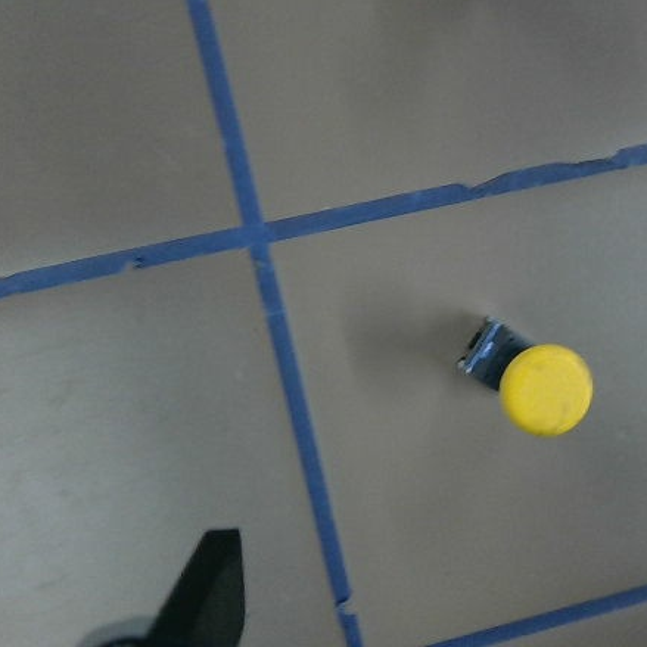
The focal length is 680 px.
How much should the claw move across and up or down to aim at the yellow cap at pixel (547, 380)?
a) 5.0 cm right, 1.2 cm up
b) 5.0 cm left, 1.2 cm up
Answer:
a)
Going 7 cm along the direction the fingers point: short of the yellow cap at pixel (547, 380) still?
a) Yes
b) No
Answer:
a)
